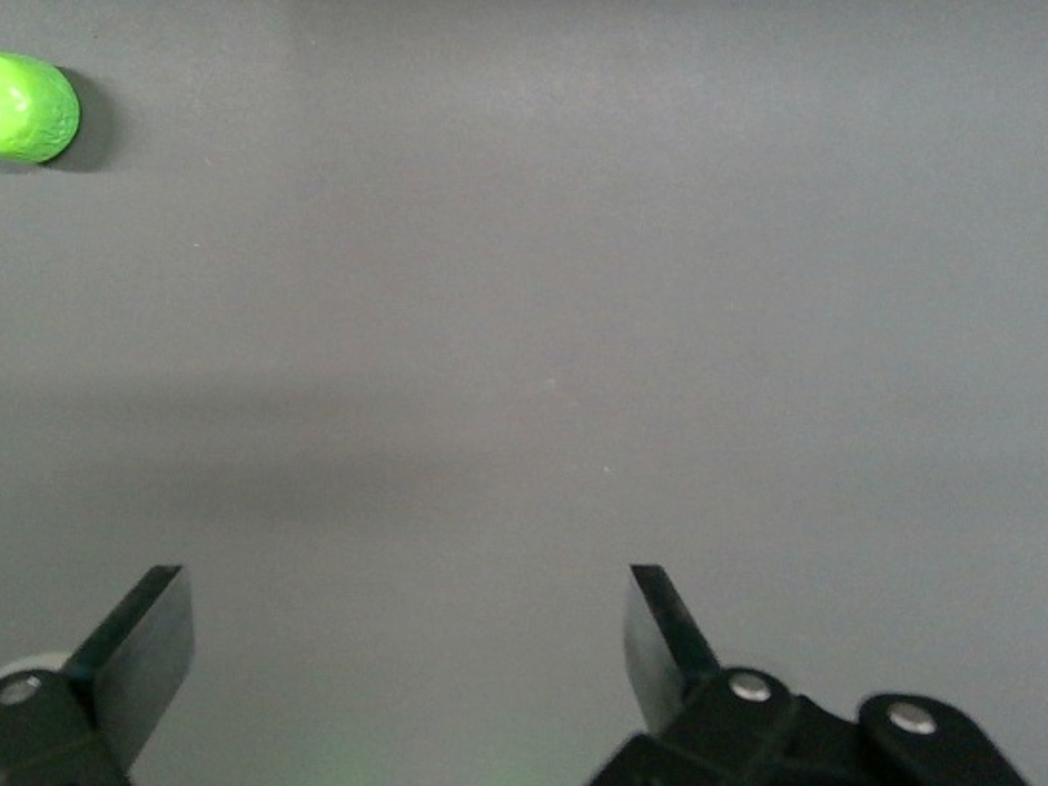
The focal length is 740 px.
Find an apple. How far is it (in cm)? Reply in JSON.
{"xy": [10, 105], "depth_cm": 48.0}
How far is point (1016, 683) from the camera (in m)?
0.631
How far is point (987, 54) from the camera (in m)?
0.531
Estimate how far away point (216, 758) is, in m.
0.652
